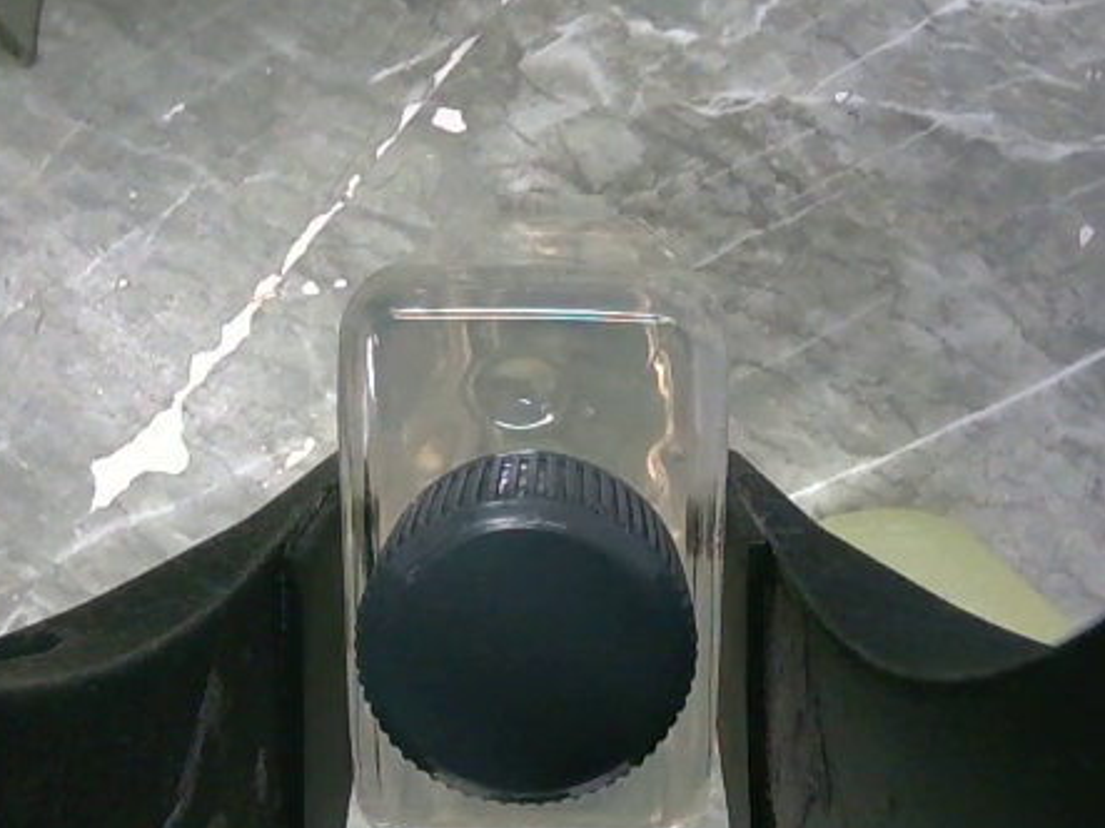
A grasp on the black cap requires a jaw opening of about 3 centimetres.
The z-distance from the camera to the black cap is 10 centimetres.
